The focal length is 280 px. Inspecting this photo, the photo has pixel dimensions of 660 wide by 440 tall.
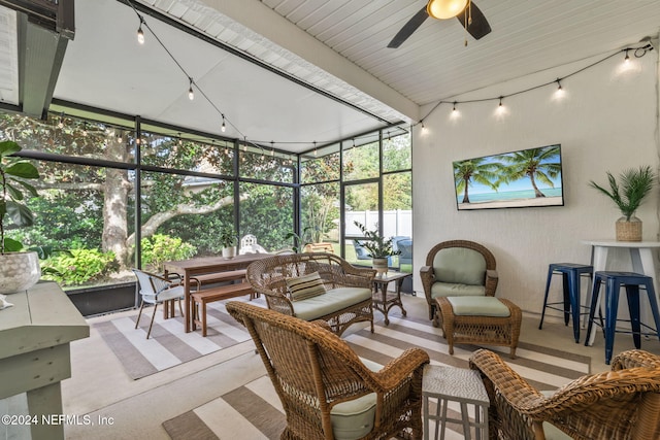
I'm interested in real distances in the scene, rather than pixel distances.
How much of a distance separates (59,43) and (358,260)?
193 inches

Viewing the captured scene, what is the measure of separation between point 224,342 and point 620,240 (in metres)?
4.27

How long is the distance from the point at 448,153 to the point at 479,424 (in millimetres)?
3926

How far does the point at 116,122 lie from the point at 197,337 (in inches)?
134

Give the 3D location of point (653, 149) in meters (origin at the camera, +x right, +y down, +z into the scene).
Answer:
(3.44, -0.75, 3.01)

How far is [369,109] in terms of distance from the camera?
4359mm

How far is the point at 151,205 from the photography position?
177 inches

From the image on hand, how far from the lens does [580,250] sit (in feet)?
11.1

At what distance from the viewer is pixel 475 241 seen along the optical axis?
13.6 ft

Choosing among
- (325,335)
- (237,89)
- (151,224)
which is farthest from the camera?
(151,224)

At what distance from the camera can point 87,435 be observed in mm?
1702

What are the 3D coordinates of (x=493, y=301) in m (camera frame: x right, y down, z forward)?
(1.60, 0.80, 2.78)

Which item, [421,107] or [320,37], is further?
[421,107]

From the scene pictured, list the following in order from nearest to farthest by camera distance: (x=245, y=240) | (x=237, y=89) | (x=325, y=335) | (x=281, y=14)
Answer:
(x=325, y=335) < (x=281, y=14) < (x=237, y=89) < (x=245, y=240)

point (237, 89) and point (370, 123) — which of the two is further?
point (370, 123)

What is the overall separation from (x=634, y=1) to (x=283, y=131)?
4.57 metres

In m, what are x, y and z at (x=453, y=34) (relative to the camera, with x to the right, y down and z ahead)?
(1.26, -1.90, 2.90)

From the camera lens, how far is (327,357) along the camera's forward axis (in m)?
1.06

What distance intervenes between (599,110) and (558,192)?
100 centimetres

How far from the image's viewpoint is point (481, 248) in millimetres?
3756

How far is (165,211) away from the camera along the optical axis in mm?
4656

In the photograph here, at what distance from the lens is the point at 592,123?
331 cm
